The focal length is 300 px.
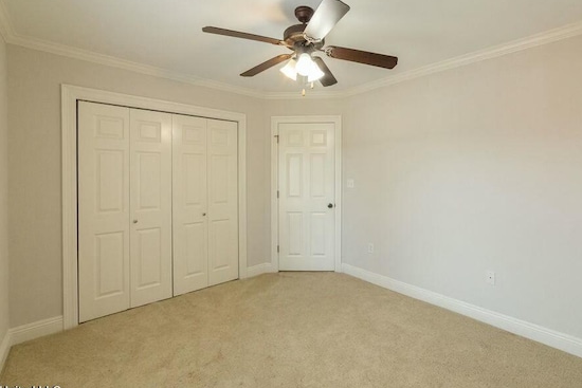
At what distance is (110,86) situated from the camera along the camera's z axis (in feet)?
9.23

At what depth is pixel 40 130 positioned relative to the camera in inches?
98.9

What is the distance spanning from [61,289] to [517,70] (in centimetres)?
420

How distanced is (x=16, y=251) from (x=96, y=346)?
0.97m

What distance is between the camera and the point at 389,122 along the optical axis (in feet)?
10.9

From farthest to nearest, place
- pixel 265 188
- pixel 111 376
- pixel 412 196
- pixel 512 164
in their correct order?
pixel 265 188
pixel 412 196
pixel 512 164
pixel 111 376

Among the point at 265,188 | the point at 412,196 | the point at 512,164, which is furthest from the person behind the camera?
the point at 265,188

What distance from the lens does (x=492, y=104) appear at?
250 cm

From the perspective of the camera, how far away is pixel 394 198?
131 inches

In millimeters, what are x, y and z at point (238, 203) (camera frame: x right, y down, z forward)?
(-644, 114, 3784)

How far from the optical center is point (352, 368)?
203 centimetres

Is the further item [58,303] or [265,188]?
[265,188]

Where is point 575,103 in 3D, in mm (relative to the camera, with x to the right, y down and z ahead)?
(2070, -663, 2070)

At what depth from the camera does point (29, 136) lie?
2.47 meters

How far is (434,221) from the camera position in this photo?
297cm

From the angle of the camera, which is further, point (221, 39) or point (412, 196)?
point (412, 196)

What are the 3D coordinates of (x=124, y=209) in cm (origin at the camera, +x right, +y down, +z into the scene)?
(-158, 15, 295)

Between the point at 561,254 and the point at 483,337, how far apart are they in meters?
0.87

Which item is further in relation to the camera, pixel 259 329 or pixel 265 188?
pixel 265 188

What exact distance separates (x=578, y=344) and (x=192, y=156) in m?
3.72

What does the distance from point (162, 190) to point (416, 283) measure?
2838mm

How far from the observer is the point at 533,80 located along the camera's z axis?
226 cm

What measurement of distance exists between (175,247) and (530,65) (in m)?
3.68
